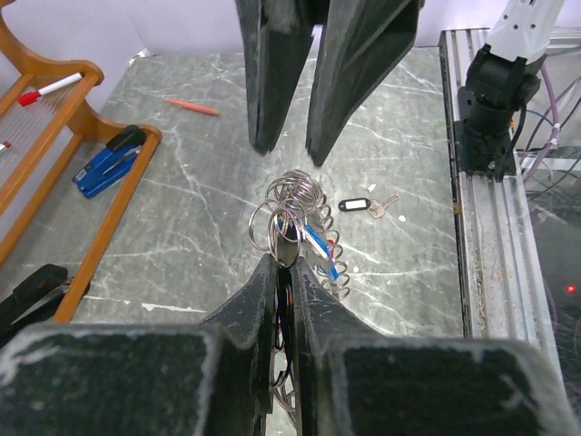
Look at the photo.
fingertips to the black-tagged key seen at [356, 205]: 41 cm
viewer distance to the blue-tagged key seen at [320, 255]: 15 cm
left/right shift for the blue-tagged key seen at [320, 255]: right 1 cm
